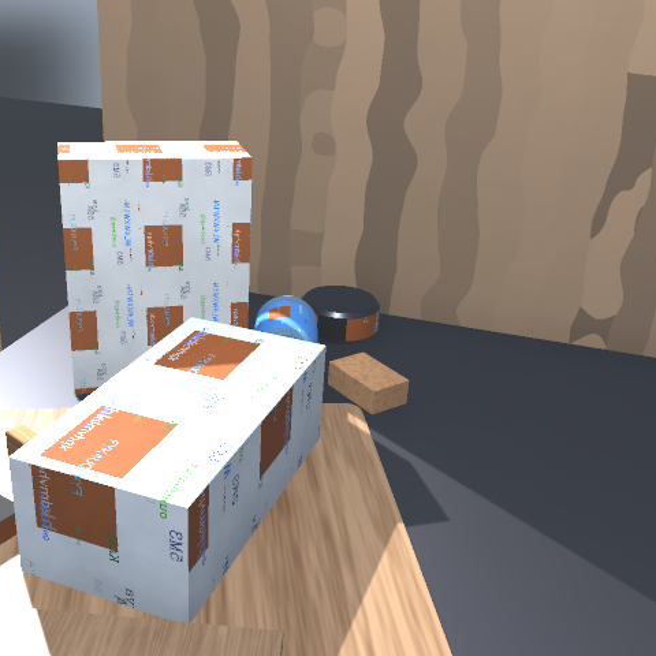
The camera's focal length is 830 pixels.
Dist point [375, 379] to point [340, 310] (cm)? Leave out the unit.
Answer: 13.1
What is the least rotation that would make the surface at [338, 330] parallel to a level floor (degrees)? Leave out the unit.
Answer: 90
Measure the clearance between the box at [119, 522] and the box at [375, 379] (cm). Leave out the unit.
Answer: 6.6
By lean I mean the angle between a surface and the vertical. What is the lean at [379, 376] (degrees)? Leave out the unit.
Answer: 90
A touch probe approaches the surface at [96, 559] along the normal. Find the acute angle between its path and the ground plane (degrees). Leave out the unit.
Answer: 0
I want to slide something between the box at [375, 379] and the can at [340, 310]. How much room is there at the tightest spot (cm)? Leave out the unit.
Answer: 6.5
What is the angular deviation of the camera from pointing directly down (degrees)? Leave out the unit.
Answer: 66
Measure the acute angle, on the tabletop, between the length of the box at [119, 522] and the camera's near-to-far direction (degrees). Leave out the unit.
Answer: 18
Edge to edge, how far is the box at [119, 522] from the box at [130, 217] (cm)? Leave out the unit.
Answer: 4.5
